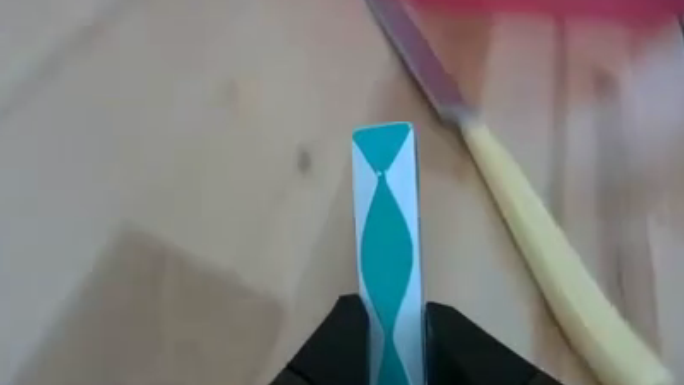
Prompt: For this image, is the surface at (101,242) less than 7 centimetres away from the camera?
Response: nope

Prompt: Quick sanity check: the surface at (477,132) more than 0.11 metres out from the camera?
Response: yep

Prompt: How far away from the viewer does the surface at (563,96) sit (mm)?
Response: ~260 millimetres

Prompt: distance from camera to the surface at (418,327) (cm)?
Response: ~8.5 centimetres

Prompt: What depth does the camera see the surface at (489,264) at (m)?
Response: ~0.179 metres

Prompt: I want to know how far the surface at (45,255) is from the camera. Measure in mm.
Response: ~124 millimetres

